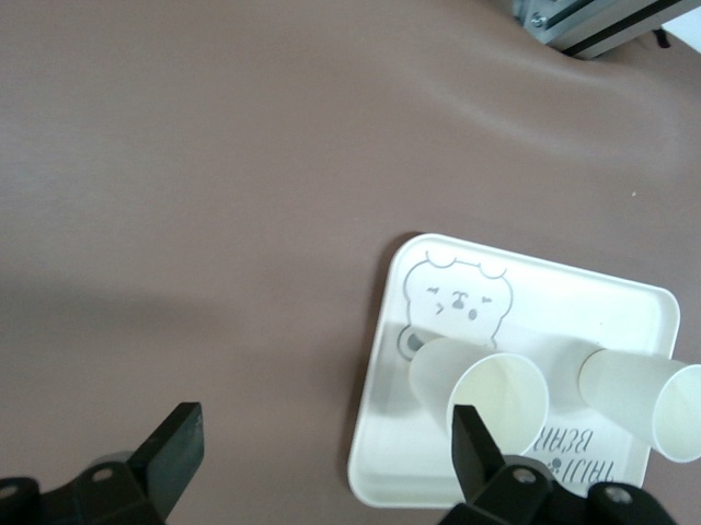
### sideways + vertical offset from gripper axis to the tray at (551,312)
Correction is 18.5 centimeters to the right and 0.4 centimeters up.

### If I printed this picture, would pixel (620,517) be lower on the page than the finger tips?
Yes.

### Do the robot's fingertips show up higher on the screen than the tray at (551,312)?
No.

